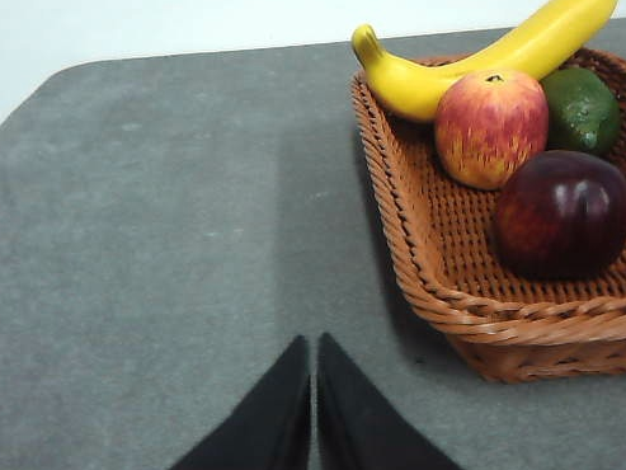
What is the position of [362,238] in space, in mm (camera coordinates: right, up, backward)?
(31, -2, -356)

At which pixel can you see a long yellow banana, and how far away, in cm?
(495,46), 40.1 cm

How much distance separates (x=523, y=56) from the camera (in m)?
0.39

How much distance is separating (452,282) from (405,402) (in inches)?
2.92

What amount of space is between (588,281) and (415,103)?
0.16m

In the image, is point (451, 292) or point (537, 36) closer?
point (451, 292)

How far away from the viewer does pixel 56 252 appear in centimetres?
36.4

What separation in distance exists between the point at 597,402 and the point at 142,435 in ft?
0.64

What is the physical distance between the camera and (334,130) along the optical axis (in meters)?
0.49

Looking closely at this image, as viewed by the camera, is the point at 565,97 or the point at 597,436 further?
the point at 565,97

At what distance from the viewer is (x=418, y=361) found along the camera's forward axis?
27.5 cm

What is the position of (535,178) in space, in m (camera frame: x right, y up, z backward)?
(0.106, 0.027, -0.276)

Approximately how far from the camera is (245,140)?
483mm

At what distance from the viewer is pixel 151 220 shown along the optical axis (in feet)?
1.28

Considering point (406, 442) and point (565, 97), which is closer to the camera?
point (406, 442)

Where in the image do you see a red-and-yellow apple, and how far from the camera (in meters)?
[489, 126], 0.337 meters

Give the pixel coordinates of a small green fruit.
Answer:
(584, 109)

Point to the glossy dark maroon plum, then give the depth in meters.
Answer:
(561,214), 0.261 meters

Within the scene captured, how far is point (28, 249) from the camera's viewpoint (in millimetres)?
369

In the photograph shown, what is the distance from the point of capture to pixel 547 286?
0.960 ft

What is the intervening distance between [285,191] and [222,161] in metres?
0.07
